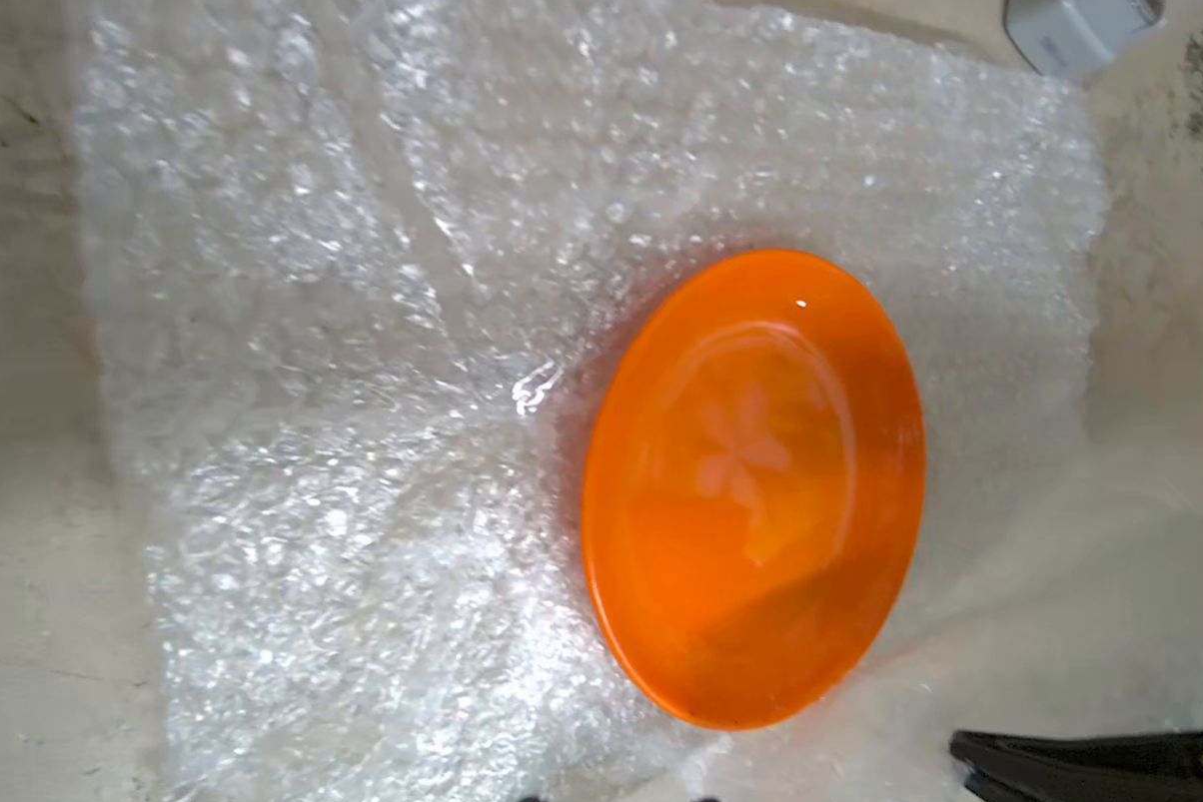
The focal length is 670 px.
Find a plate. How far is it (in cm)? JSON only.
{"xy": [757, 450], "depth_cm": 24.3}
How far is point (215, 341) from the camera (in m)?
0.16
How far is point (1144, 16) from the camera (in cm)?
27.3
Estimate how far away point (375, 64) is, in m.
0.17
